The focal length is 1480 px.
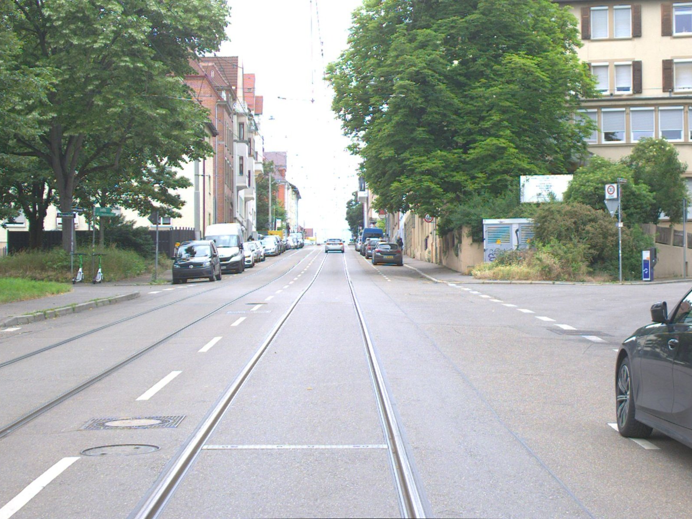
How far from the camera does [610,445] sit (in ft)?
37.3

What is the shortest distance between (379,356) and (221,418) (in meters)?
6.57

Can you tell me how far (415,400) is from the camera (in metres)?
13.7

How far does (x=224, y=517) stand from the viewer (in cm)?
815

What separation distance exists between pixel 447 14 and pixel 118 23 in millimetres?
24973

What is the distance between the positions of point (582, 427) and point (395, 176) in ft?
198

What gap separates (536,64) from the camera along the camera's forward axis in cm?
7050

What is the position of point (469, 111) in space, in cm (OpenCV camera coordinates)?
(615, -730, 7355)

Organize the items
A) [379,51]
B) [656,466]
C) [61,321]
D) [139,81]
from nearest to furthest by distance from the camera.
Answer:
[656,466]
[61,321]
[139,81]
[379,51]

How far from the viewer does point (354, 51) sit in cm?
7683

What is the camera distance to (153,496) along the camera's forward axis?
28.8 feet

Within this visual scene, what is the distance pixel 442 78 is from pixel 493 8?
439 centimetres

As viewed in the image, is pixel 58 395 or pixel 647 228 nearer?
pixel 58 395

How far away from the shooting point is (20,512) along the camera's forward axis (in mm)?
8383

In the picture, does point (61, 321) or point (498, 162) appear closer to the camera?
point (61, 321)

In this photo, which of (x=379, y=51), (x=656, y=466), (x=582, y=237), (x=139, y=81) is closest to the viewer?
(x=656, y=466)

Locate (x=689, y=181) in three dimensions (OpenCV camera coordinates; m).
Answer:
(15.94, -3.62, 68.61)

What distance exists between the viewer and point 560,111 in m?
74.8

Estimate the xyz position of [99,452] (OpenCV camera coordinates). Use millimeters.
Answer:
(-1763, 1371, 10617)

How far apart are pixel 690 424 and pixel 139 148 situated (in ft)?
184

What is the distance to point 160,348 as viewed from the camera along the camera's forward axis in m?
20.7

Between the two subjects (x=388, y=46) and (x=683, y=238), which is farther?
(x=388, y=46)

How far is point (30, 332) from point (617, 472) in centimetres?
1626
